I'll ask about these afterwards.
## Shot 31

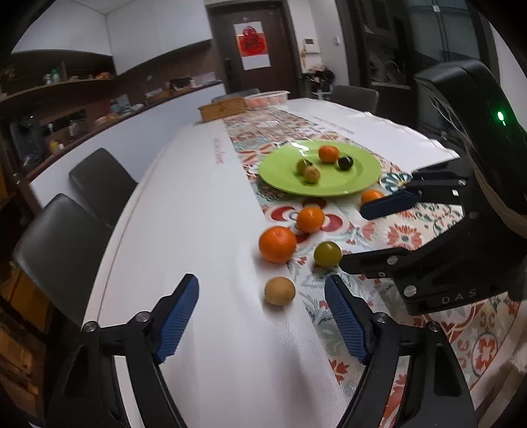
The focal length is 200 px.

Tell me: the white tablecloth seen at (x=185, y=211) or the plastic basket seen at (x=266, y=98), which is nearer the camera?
That would be the white tablecloth.
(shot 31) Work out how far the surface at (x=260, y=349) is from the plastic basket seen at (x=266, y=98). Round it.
Close to 113 cm.
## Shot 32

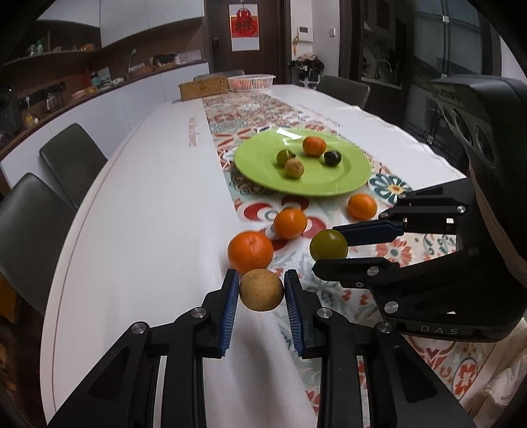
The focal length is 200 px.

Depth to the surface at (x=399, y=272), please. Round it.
About 9 cm from the camera.
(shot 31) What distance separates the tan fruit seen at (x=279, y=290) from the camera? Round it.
Roughly 17 cm from the viewpoint.
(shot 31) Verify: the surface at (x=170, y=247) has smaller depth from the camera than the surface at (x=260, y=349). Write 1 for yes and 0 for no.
0
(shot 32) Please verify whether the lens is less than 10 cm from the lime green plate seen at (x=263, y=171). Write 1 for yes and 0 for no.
0
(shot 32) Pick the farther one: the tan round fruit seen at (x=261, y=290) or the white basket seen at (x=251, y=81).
The white basket is more distant.
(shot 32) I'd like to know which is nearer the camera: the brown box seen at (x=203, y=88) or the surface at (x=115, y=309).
Should be the surface at (x=115, y=309).
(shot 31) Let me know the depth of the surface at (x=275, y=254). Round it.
I'd estimate 20 cm.
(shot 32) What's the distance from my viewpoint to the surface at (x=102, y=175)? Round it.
Roughly 35 cm.
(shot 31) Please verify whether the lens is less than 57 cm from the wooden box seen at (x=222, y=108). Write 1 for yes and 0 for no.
0
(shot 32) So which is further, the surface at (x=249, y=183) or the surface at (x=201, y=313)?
The surface at (x=249, y=183), by depth.
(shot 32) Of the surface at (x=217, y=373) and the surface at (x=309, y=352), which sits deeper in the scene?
The surface at (x=217, y=373).
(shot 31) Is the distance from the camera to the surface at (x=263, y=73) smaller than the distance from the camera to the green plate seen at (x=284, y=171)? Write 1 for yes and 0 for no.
0
